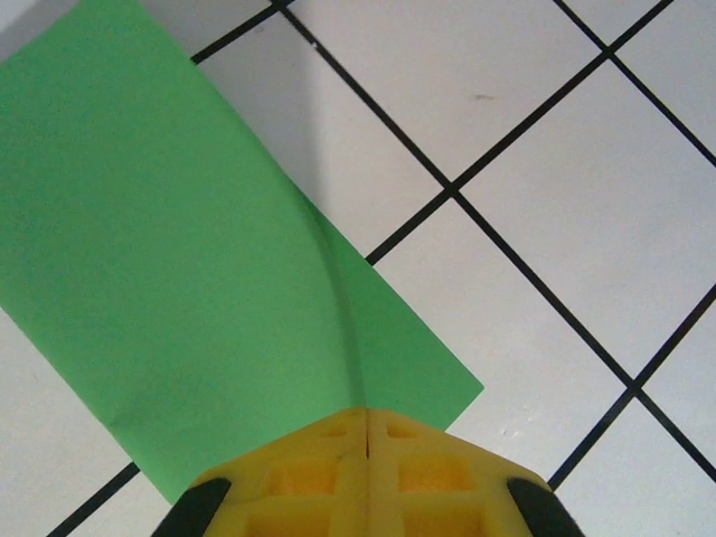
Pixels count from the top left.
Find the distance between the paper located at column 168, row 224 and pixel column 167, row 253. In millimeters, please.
10 mm
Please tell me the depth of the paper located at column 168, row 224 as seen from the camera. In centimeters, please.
15.2 cm
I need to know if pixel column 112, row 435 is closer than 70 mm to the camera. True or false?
false
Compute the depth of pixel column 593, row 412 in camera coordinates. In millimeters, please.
159 mm
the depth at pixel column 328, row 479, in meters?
0.072 m
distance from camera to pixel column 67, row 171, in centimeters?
15.1 cm
